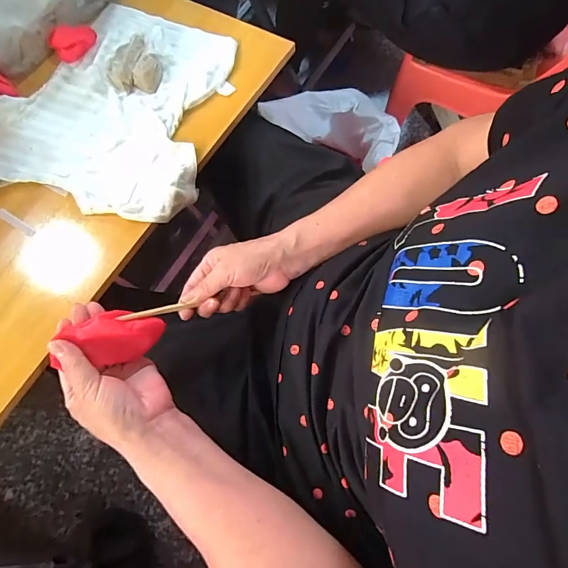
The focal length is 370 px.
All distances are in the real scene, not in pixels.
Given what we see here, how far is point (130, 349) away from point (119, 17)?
0.51 metres

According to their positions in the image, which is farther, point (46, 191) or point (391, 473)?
point (46, 191)

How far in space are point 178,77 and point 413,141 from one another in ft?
2.58

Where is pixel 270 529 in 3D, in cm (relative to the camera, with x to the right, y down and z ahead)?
(-1.0, 18.5, 30.8)

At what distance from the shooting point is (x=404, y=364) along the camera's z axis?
0.775 ft

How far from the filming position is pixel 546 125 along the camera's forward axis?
22.7 centimetres

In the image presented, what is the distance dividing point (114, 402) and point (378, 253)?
0.27 metres

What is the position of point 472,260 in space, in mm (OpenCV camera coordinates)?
(114, -16, 224)

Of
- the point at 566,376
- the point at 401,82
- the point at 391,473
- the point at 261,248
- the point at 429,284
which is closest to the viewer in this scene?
the point at 566,376

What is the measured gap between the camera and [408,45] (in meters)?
0.66

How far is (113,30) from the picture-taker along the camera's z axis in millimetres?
512

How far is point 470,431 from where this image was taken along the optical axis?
191mm

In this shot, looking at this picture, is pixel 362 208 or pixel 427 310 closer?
pixel 427 310

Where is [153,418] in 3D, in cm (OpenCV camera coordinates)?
(-11.4, 11.5, 34.3)

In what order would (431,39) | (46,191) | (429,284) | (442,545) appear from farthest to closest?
1. (431,39)
2. (46,191)
3. (429,284)
4. (442,545)

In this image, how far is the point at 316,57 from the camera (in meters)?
1.03

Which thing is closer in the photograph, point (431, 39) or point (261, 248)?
point (261, 248)

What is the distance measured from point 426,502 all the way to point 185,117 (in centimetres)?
46.9

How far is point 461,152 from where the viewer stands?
33.9cm

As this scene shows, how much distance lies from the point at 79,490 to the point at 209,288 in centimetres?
70.2

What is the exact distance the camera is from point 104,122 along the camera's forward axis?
1.549 feet

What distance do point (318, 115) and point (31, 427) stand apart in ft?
3.13

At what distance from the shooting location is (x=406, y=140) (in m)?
1.06
